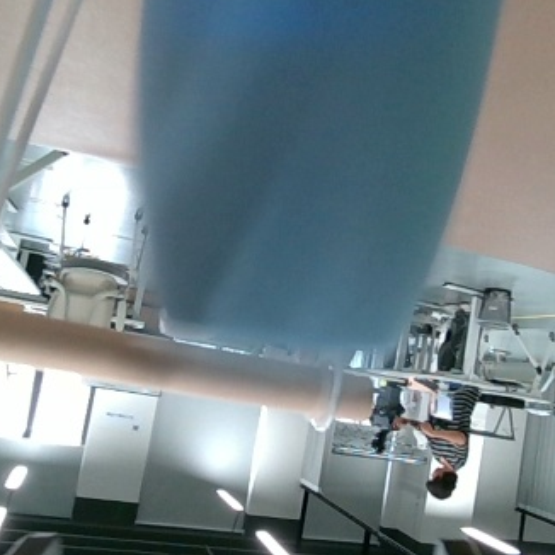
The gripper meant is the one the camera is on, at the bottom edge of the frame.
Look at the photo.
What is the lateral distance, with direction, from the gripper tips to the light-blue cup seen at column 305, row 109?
It comes to 1.3 centimetres to the right.
